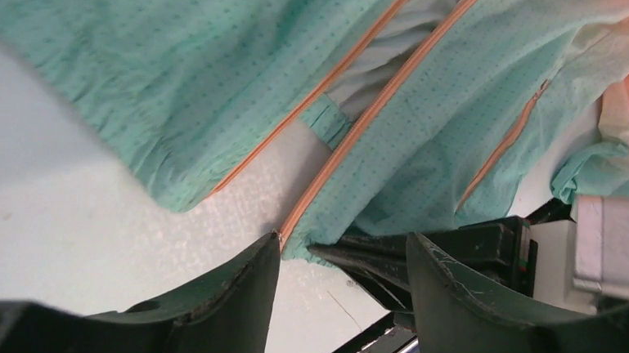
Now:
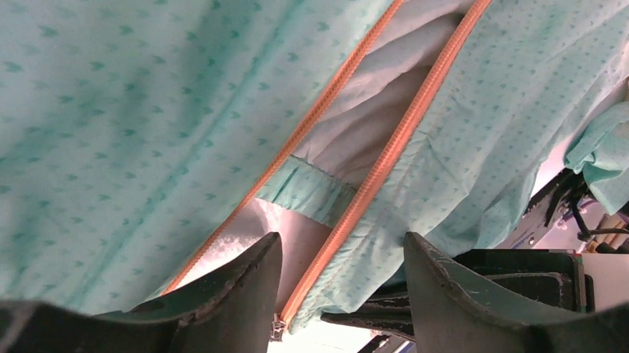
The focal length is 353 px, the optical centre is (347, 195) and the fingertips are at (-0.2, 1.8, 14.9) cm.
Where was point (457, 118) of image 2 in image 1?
[427, 86]
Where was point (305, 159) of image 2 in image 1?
[334, 102]
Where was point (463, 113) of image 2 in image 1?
[432, 84]
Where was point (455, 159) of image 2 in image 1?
[422, 109]
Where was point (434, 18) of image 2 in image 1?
[419, 24]
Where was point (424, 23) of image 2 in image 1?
[413, 25]
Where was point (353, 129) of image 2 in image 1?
[366, 91]
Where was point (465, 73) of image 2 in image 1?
[437, 61]
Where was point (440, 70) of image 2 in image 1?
[419, 54]
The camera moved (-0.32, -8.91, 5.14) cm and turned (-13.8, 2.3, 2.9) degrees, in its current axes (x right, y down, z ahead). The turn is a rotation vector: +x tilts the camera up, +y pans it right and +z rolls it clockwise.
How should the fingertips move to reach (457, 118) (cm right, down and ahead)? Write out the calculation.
In image 1: (427, 86)
Lens distortion: small
Without the rotation = (427, 86) rotated by (13.8, -2.3, -2.9) degrees = (412, -19)
Parallax in y = -19 - 118 = -137 px
Pixels from centre = -19 - 195 = -214 px
Depth = (focal length * move down - pixels from centre * move ahead) / parallax = (353 * (-8.91) - (-214) * 5.14) / (-137) = (-3145.23 - (-1099.96)) / (-137) = -2045.27 / (-137) = 14.9 cm
Right of the camera = (x - centre x) * depth / focal length = (457 - 347) * 14.9 / 353 = 4.6 cm
Down from the camera = (y - centre y) * depth / focal length = (118 - 195) * 14.9 / 353 = -3.3 cm
From the fingertips = (right, down, depth) - fingertips = (4.6, -3.3, 14.9) - (-0.2, 1.8, 14.9) = (4.8, -5.1, 0.0) cm
Would closing now pinch that exact spot? no
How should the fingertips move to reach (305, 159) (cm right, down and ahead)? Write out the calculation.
In image 1: (334, 102)
Lens distortion: small
Without the rotation = (334, 102) rotated by (13.8, -2.3, -2.9) degrees = (310, 4)
Parallax in y = 4 - 159 = -155 px
Pixels from centre = 4 - 195 = -191 px
Depth = (focal length * move down - pixels from centre * move ahead) / parallax = (353 * (-8.91) - (-191) * 5.14) / (-155) = (-3145.23 - (-981.74)) / (-155) = -2163.49 / (-155) = 14.0 cm
Right of the camera = (x - centre x) * depth / focal length = (305 - 347) * 14.0 / 353 = -1.7 cm
Down from the camera = (y - centre y) * depth / focal length = (159 - 195) * 14.0 / 353 = -1.4 cm
From the fingertips = (right, down, depth) - fingertips = (-1.7, -1.4, 14.0) - (-0.2, 1.8, 14.9) = (-1.5, -3.2, -0.9) cm
Would closing now pinch that exact spot? no
